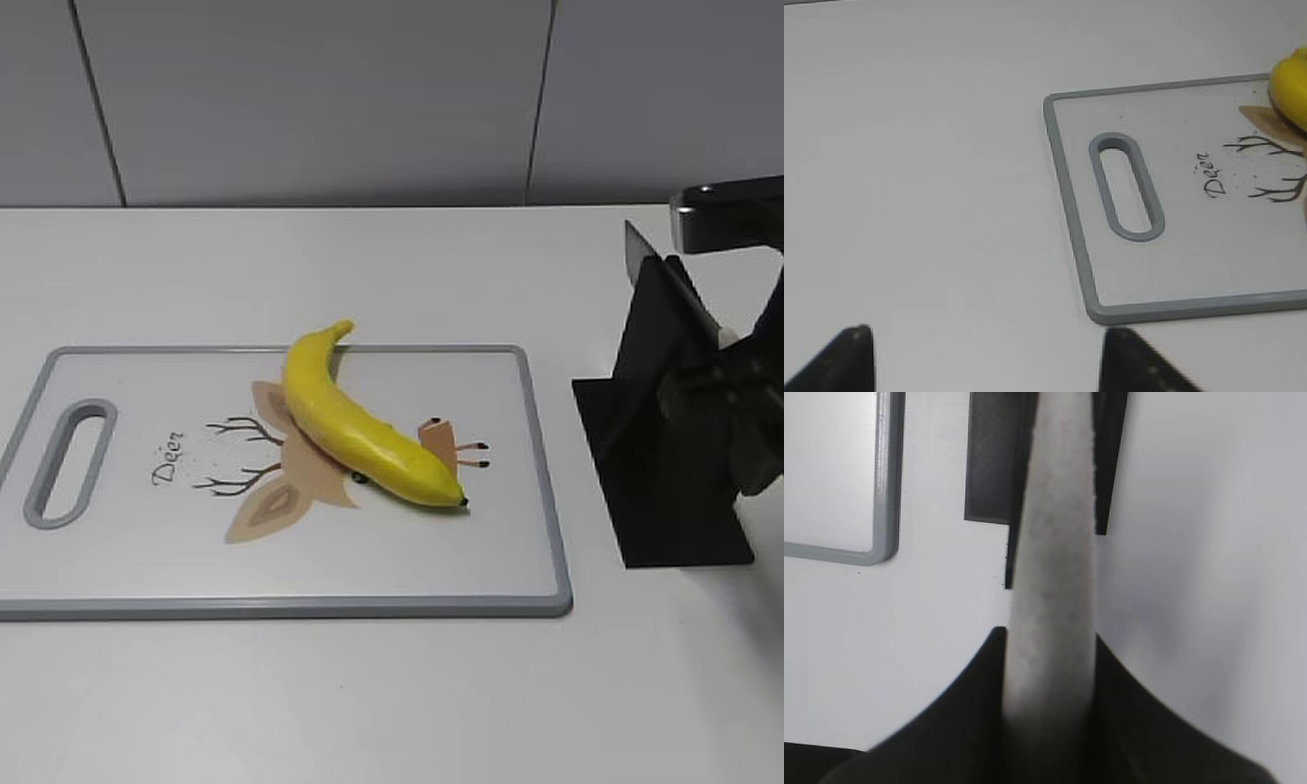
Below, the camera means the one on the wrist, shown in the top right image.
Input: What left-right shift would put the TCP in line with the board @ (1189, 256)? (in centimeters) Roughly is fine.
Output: It comes to 14 centimetres right.
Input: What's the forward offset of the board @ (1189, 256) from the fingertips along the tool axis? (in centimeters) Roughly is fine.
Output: Looks like 26 centimetres.
